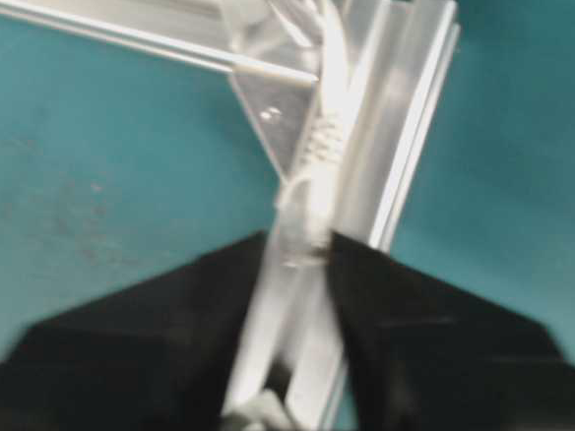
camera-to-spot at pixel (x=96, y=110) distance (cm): 23
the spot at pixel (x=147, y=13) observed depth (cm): 20
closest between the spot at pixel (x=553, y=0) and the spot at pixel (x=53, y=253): spot at pixel (x=553, y=0)
